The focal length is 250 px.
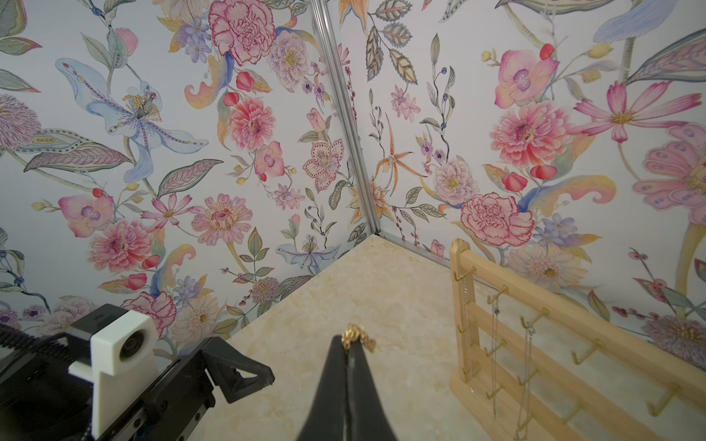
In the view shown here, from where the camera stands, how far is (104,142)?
520 mm

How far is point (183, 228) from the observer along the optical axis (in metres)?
0.634

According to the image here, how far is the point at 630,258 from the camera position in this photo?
39.1cm

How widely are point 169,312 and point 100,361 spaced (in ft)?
1.973

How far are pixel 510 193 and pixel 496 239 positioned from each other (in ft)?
0.393

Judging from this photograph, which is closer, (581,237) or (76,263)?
(581,237)

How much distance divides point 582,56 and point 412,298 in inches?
20.88

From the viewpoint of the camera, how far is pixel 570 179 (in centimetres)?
41.2

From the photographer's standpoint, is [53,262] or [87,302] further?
[87,302]

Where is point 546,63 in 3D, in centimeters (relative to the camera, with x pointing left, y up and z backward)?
(-30.8, 21.0, -37.5)

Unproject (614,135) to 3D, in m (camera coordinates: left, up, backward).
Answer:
(-0.383, 0.101, -0.349)

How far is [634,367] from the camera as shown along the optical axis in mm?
192

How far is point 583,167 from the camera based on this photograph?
392 millimetres

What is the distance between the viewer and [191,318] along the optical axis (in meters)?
0.687

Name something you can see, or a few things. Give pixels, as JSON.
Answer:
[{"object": "gold necklace", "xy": [357, 338]}]

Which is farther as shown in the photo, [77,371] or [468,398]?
[468,398]

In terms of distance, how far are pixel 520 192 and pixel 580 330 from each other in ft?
1.071

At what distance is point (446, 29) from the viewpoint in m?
0.470
